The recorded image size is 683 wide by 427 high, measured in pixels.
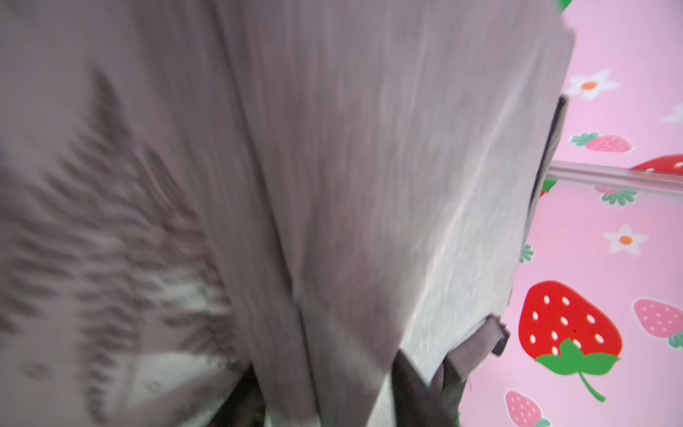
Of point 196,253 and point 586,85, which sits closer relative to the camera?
point 196,253

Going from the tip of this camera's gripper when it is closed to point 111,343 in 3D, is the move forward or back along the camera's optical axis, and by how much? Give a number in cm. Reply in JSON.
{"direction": "back", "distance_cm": 4.0}

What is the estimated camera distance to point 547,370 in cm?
53.4

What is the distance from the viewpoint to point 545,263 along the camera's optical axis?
23.03 inches

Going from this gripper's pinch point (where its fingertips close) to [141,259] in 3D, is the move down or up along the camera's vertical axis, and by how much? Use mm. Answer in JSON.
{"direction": "up", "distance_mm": 42}

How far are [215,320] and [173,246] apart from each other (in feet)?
0.085

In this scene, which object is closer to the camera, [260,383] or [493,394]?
[260,383]

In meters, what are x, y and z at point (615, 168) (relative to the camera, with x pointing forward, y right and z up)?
(0.533, 0.631, 0.108)

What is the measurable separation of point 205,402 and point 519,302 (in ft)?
2.416

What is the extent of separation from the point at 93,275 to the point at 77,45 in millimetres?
41

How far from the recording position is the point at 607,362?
487 mm

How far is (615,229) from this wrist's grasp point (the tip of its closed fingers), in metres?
0.766

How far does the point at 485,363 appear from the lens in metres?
0.602

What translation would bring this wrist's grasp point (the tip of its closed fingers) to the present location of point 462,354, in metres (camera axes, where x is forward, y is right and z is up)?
(0.097, 0.104, -0.051)

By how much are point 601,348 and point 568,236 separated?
0.227 metres

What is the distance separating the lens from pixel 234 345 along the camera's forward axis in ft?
0.260

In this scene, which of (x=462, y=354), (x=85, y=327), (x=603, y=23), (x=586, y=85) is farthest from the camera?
(x=586, y=85)

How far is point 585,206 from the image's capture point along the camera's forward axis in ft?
1.866

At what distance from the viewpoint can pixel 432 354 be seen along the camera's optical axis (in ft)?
0.542

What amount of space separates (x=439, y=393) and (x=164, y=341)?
8.24 inches

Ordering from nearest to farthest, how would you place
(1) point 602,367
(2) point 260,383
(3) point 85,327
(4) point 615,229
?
(3) point 85,327 → (2) point 260,383 → (1) point 602,367 → (4) point 615,229

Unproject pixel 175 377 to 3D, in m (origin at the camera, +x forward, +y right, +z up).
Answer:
(0.068, -0.045, -0.042)

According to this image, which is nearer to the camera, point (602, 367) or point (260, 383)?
point (260, 383)

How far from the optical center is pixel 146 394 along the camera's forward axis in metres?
0.063

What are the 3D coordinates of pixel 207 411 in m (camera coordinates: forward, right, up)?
(0.079, -0.042, -0.060)

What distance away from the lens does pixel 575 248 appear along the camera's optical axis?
1.839 ft

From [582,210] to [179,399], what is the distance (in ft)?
2.686
